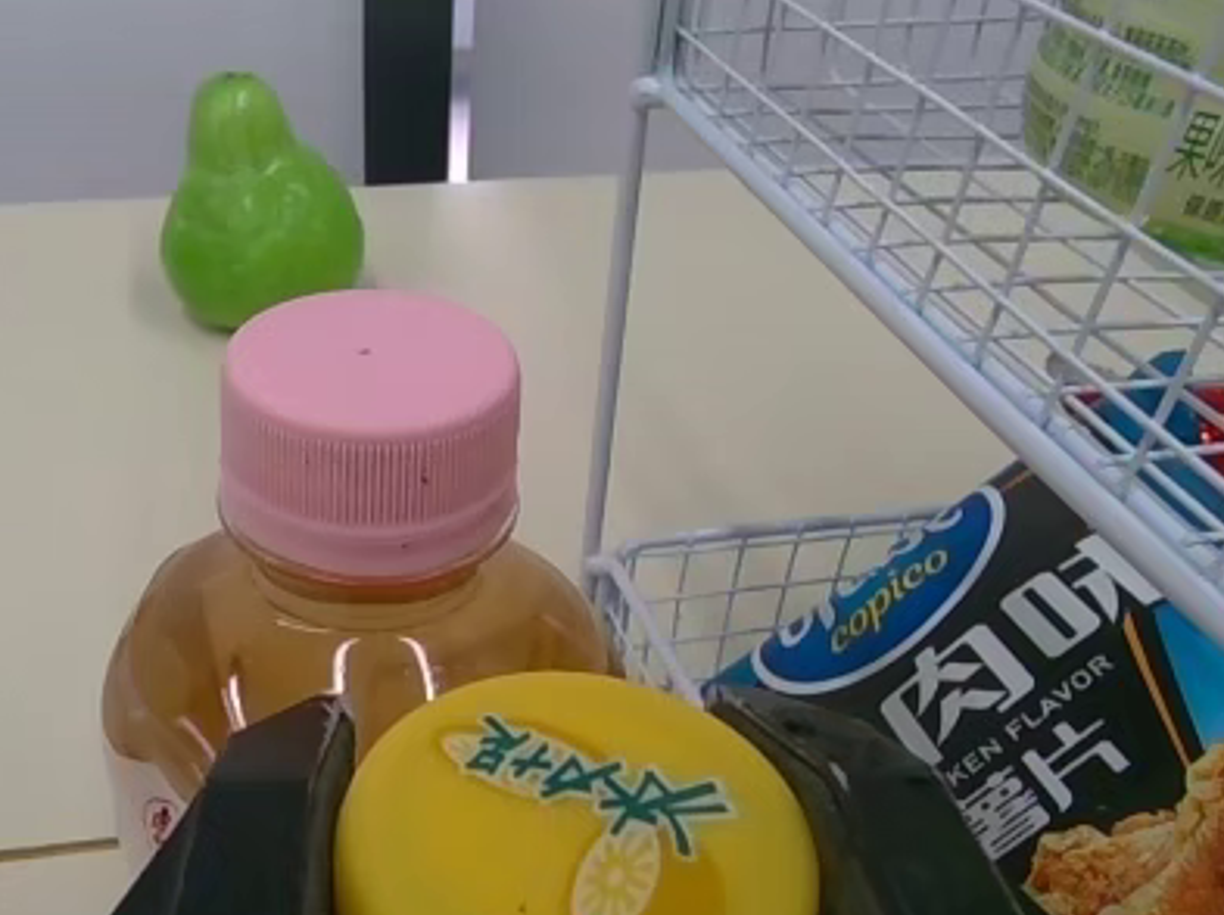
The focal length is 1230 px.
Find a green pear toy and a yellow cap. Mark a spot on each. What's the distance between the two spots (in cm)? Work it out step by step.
Green pear toy: pixel (263, 194), depth: about 42.3 cm
Yellow cap: pixel (574, 910), depth: about 6.9 cm
Offset in the image plane: about 17.5 cm
Depth offset = 42.3 - 6.9 = 35.4 cm
Distance = sqrt(offset in the image plane^2 + depth offset^2) = sqrt(17.5^2 + 35.4^2) = 39.5 cm
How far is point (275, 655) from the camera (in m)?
0.125
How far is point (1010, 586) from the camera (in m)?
0.191
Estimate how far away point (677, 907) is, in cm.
7.0
